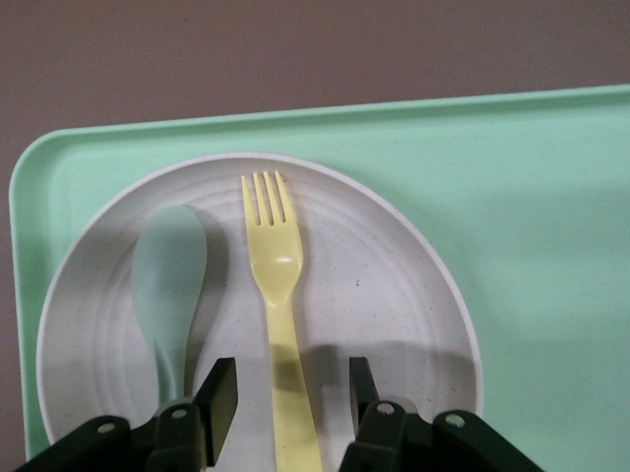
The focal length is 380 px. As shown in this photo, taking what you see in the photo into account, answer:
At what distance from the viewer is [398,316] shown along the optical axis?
177mm

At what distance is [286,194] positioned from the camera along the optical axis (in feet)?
0.565

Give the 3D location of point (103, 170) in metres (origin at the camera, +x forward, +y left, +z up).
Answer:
(0.197, 0.111, 0.035)

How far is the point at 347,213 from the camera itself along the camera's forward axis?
0.176 m

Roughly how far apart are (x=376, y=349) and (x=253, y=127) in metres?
0.121

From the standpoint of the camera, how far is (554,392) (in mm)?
171

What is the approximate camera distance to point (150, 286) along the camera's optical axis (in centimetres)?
17.8

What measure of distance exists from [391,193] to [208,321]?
0.354 feet

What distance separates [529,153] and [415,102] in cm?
5.5

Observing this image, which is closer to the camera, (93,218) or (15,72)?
(93,218)

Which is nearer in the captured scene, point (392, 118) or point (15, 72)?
point (392, 118)

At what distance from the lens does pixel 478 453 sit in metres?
0.093

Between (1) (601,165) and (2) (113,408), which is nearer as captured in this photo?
(1) (601,165)

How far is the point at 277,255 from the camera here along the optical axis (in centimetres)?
17.1

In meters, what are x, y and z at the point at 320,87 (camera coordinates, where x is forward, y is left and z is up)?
(0.182, -0.001, 0.072)

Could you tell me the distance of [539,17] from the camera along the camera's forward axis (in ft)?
0.549

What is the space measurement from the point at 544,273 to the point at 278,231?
121 millimetres

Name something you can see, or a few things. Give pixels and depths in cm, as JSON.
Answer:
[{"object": "plate", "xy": [395, 286], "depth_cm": 17.7}, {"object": "fork", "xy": [277, 286], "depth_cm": 17.3}, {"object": "spoon", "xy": [167, 279], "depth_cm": 17.7}]
